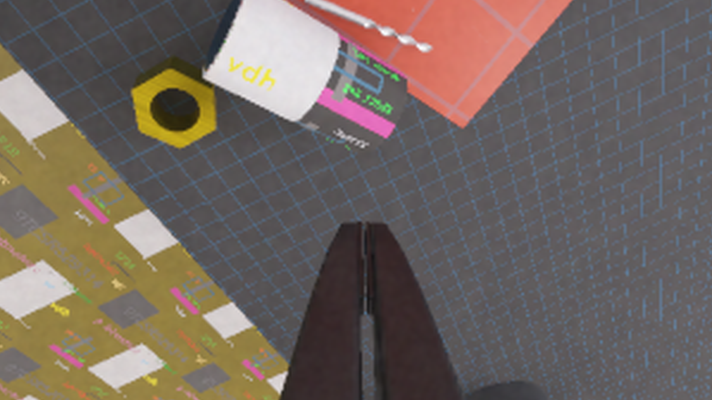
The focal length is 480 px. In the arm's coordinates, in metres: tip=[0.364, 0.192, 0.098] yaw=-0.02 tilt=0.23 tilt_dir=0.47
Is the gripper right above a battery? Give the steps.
Battery: at (303, 70)
Going straight down, the gripper lands at: (330, 143)
Offset right in the picture ≈ -0.014 m
Offset up in the picture ≈ 0.045 m
Picture right, in the arm's axes = (cos(yaw), sin(yaw)) = (cos(-0.02), sin(-0.02)) = (1.000, -0.020)
Picture up, in the arm's axes = (-sin(yaw), cos(yaw)) = (0.020, 1.000)
Move = offset right · picture right + offset up · picture up = -0.014 · (1.000, -0.020) + 0.045 · (0.020, 1.000) = (-0.013, 0.045) m
Goal = tip + move = (0.364, 0.192) + (-0.013, 0.045) = (0.351, 0.237) m
Distance to move = √((-0.013)² + 0.045²) = 0.047 m
Lined up (within 0.02 m)? 0.047 ≥ 0.02, so no
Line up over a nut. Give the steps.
Nut: at (165, 120)
Going straight down, the gripper lands at: (330, 143)
Offset right in the picture ≈ -0.061 m
Offset up in the picture ≈ 0.020 m
Picture right, in the arm's axes = (cos(yaw), sin(yaw)) = (cos(-0.02), sin(-0.02)) = (1.000, -0.020)
Picture up, in the arm's axes = (-sin(yaw), cos(yaw)) = (0.020, 1.000)
Move = offset right · picture right + offset up · picture up = -0.061 · (1.000, -0.020) + 0.020 · (0.020, 1.000) = (-0.061, 0.021) m
Goal = tip + move = (0.364, 0.192) + (-0.061, 0.021) = (0.303, 0.213) m
Distance to move = √((-0.061)² + 0.021²) = 0.065 m
Lined up before moving (within 0.02 m)? 0.065 ≥ 0.02, so no
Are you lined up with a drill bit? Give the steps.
Drill bit: at (360, 20)
Going straight down, the gripper lands at: (330, 143)
Offset right in the picture ≈ 0.010 m
Offset up in the picture ≈ 0.050 m
Picture right, in the arm's axes = (cos(yaw), sin(yaw)) = (cos(-0.02), sin(-0.02)) = (1.000, -0.020)
Picture up, in the arm's axes = (-sin(yaw), cos(yaw)) = (0.020, 1.000)
Move = offset right · picture right + offset up · picture up = 0.010 · (1.000, -0.020) + 0.050 · (0.020, 1.000) = (0.011, 0.050) m
Goal = tip + move = (0.364, 0.192) + (0.011, 0.050) = (0.375, 0.242) m
Distance to move = √(0.011² + 0.050²) = 0.051 m
Lined up (within 0.02 m)? 0.051 ≥ 0.02, so no
